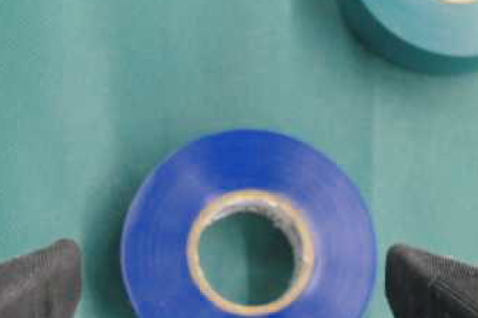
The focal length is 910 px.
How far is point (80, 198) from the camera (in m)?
0.277
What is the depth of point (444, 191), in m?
0.288
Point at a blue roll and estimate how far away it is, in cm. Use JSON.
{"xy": [268, 174], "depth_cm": 26.4}
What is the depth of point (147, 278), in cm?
25.5
